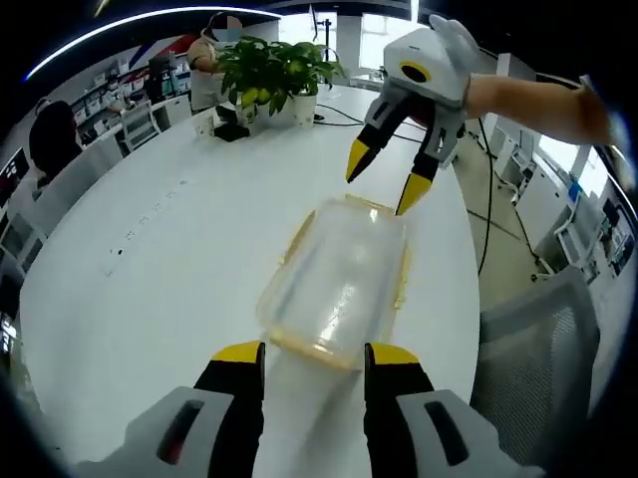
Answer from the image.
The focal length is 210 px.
In this photo, of the spot at pixel (179,288) and the spot at pixel (240,177), the more distant one is the spot at pixel (240,177).
The range from the camera to the spot at pixel (147,299) is 21.8 cm.
Seen from the camera, the spot at pixel (368,177) lies at a depth of 41.0 cm.
The estimated distance from the spot at pixel (240,177) to the spot at pixel (368,177) is 26.1 cm.
From where the picture was taken, the spot at pixel (262,321) is about 21.4 cm away.
Between the spot at pixel (145,325) and the spot at pixel (294,126), the one that lies farther from the camera is the spot at pixel (294,126).
